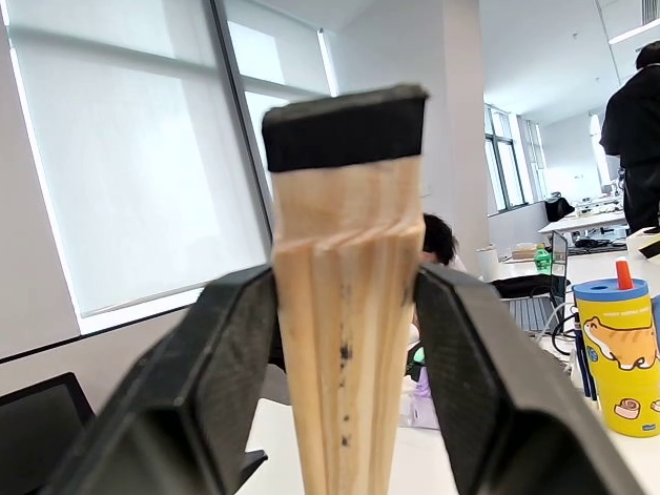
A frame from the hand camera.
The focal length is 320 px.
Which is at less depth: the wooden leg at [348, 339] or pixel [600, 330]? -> The wooden leg at [348, 339]
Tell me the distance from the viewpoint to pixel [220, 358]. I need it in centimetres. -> Around 6.3 centimetres
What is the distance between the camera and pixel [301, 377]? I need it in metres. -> Around 0.103 metres
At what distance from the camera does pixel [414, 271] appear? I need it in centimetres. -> Around 9.3 centimetres
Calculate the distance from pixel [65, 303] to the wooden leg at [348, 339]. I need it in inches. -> Around 68.2 inches
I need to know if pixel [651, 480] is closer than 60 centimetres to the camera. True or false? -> True
